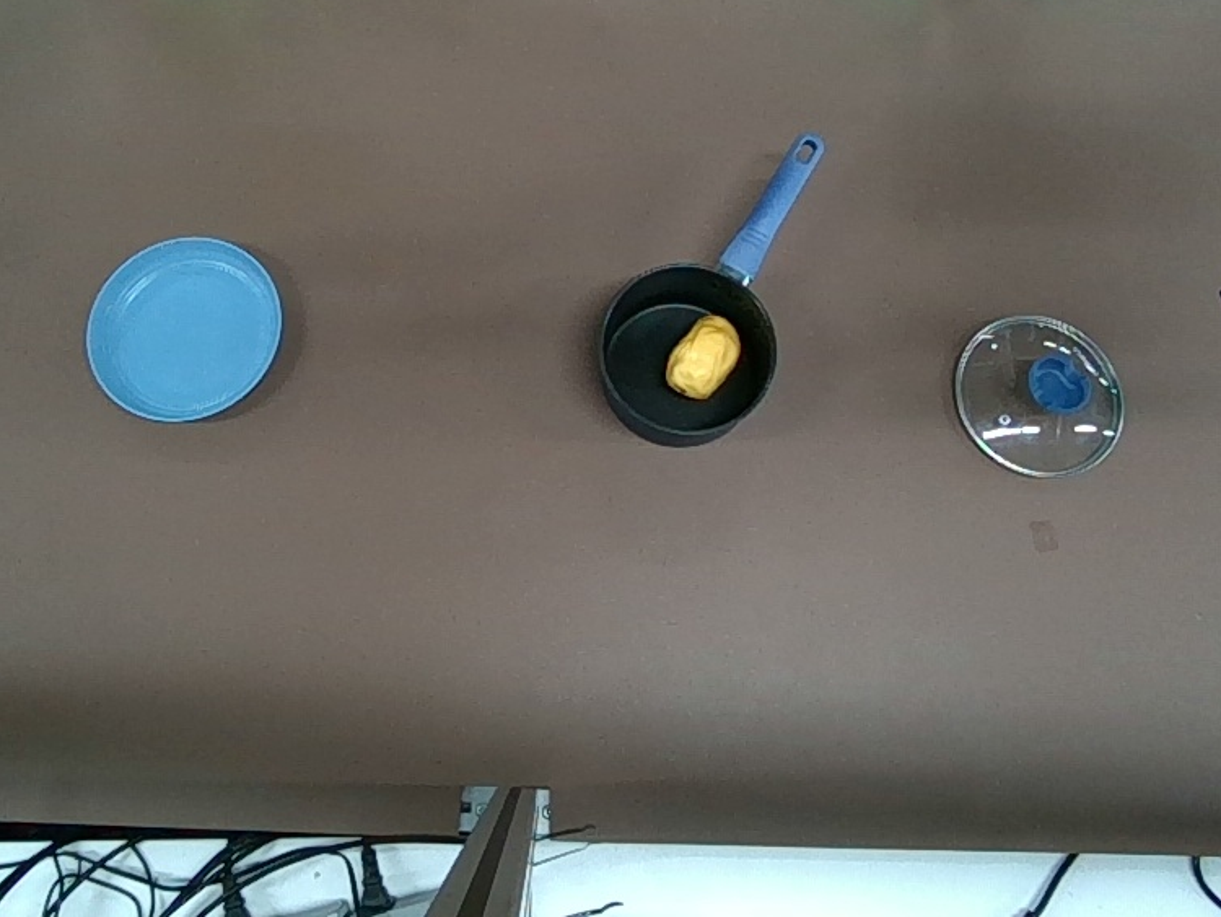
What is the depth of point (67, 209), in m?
1.156
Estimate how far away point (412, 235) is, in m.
1.145
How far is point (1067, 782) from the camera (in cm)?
97.0
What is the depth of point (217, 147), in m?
1.179
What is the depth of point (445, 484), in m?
1.056
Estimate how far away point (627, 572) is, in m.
1.030
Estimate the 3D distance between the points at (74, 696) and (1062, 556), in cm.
95.3
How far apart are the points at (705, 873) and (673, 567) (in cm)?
26.9
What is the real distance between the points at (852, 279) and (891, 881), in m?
0.576
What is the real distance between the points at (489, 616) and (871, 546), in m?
0.378
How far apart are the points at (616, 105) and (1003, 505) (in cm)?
58.4
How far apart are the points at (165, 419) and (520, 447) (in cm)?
35.8
